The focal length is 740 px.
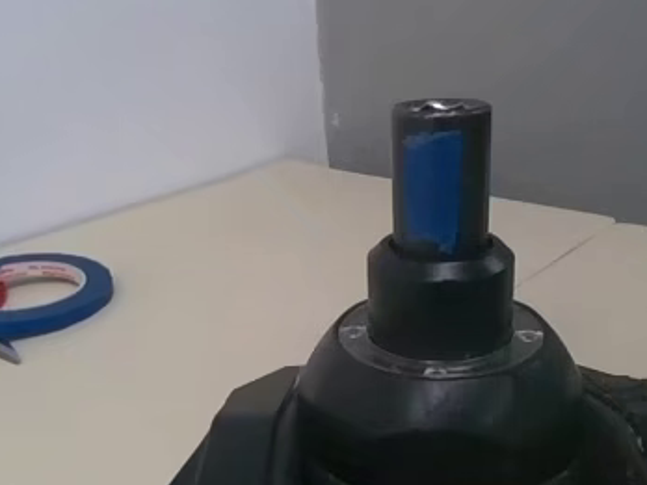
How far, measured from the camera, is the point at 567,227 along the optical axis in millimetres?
570

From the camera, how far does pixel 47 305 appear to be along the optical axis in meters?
0.468

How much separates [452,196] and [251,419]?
3.2 cm

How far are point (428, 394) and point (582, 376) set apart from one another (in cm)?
2.4

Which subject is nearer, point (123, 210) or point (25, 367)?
point (25, 367)

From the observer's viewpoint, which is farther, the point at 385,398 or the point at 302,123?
the point at 302,123

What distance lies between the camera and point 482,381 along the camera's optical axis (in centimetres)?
7.4

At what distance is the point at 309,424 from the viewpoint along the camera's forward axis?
3.15 inches

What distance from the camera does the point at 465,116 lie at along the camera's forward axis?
72 mm

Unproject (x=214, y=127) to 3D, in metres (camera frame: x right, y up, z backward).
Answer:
(-0.109, 0.115, -0.771)

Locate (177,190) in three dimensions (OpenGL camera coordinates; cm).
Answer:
(-14.4, 5.0, -75.0)

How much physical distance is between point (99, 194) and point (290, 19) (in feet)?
0.949

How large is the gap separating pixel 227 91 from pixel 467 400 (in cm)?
73.2

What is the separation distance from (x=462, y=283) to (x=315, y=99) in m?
0.804

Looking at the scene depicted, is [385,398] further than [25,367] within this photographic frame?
No

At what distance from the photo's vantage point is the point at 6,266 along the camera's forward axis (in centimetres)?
53.2

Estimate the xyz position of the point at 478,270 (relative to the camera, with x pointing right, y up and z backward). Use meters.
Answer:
(0.016, -0.003, -0.076)

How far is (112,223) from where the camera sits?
668 millimetres

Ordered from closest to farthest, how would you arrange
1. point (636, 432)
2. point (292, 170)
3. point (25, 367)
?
point (636, 432)
point (25, 367)
point (292, 170)

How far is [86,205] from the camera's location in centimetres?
67.9

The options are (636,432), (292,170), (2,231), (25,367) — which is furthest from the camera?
(292,170)

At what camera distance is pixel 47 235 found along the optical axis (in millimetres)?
643
